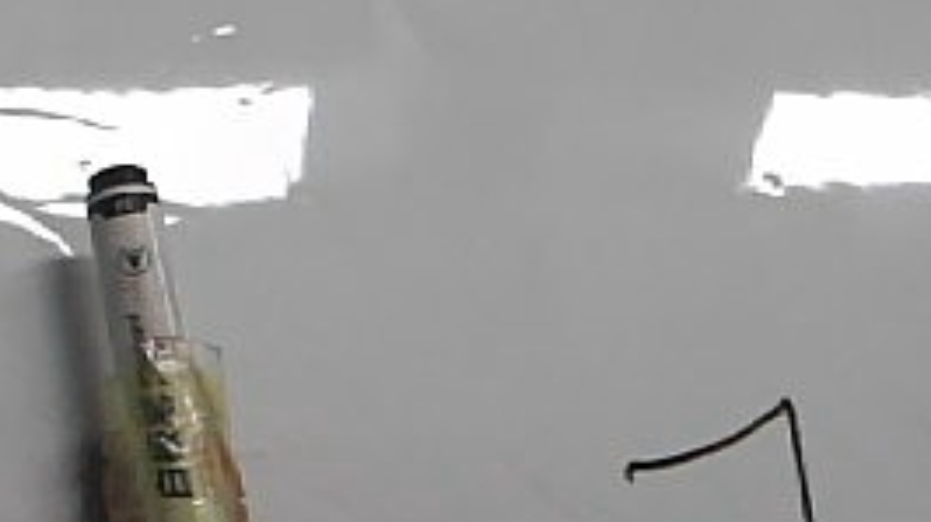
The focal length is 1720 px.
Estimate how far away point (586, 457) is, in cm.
39.0
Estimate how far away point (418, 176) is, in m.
0.405
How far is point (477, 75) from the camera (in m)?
0.429
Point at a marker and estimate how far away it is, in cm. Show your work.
Pixel: (169, 450)
Edge pixels: (109, 456), (222, 431)
Span in the image = sqrt((222 - 109)**2 + (456 - 431)**2) = 116 px
True span ~ 2.3 cm
Depth = focal length * true span / span in the image = 1720 * 2.3 / 116 = 34.1 cm
